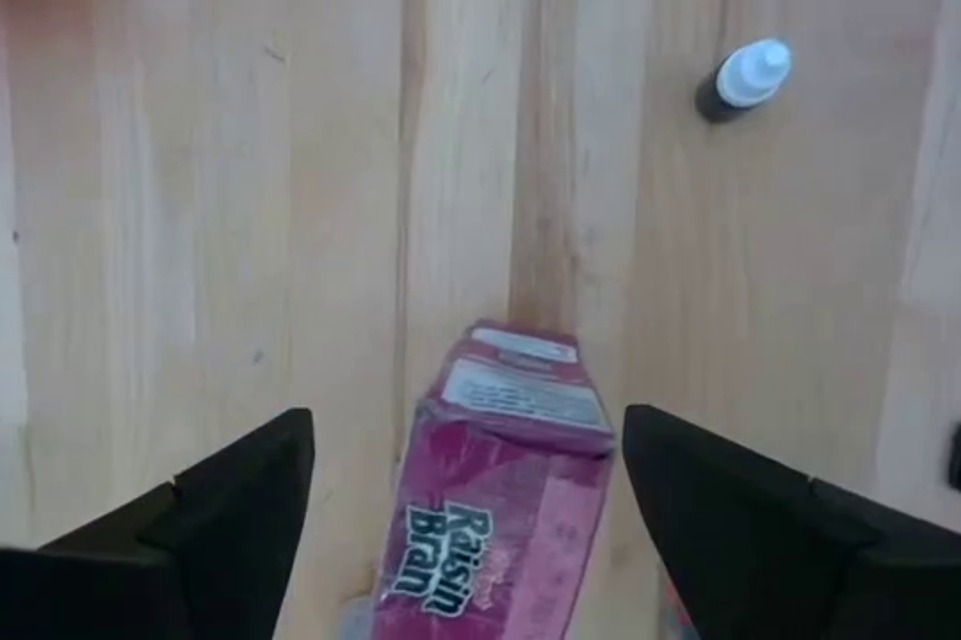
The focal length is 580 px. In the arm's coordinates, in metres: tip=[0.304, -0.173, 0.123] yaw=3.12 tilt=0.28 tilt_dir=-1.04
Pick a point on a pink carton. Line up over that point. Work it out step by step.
Pink carton: at (500, 479)
Spot straight below the gripper: (469, 407)
Gap right in the image ≈ 0.007 m
Gap up in the image ≈ -0.015 m
Image right, in the arm's axes = (cos(yaw), sin(yaw)) = (cos(3.12), sin(3.12)) = (-1.000, 0.022)
Image up, in the arm's axes = (-sin(yaw), cos(yaw)) = (-0.022, -1.000)
Move = gap right · image right + gap up · image up = 0.007 · (-1.000, 0.022) + (-0.015) · (-0.022, -1.000) = (-0.007, 0.015) m
New position = tip + move = (0.304, -0.173) + (-0.007, 0.015) = (0.297, -0.158) m
Length of the move = √((-0.007)² + 0.015²) = 0.017 m
Lined up already (within 0.02 m)? 0.017 < 0.02, so yes
